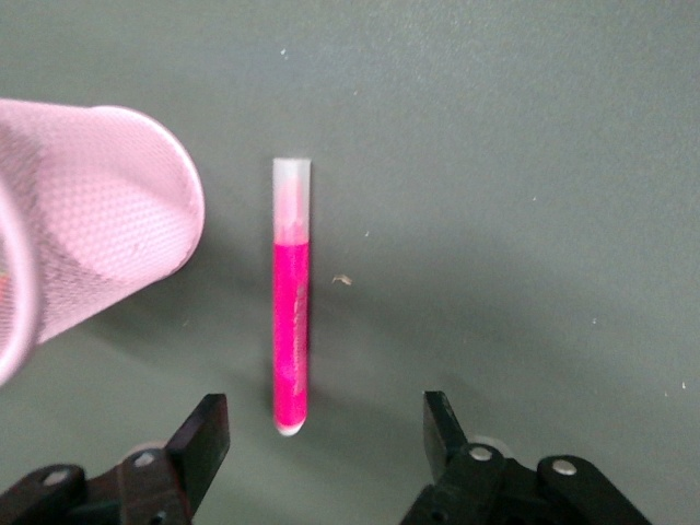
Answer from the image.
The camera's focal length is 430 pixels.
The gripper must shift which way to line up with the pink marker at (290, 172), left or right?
left
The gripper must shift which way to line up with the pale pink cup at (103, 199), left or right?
left
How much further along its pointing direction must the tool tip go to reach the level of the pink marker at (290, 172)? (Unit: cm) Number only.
2.0
